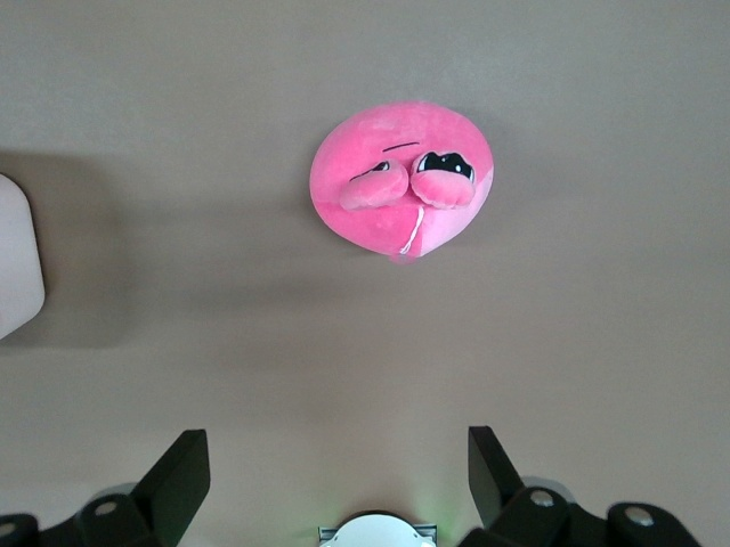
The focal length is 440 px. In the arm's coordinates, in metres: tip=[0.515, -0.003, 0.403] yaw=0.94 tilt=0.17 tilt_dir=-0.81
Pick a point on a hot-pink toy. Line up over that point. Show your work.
Hot-pink toy: at (402, 173)
Spot straight below the gripper: (365, 231)
Error right in the image: about 0.034 m
Error up in the image: about 0.082 m
Image right, in the arm's axes = (cos(yaw), sin(yaw)) = (cos(0.94), sin(0.94)) = (0.590, 0.808)
Image up, in the arm's axes = (-sin(yaw), cos(yaw)) = (-0.808, 0.590)
Move = error right * image right + error up * image up = 0.034 * (0.590, 0.808) + 0.082 * (-0.808, 0.590) = (-0.046, 0.076) m
Goal = tip + move = (0.515, -0.003) + (-0.046, 0.076) = (0.469, 0.073) m
Distance to move = sqrt((-0.046)^2 + 0.076^2) = 0.089 m
Lined up before moving (within 0.02 m)? 0.089 >= 0.02, so no
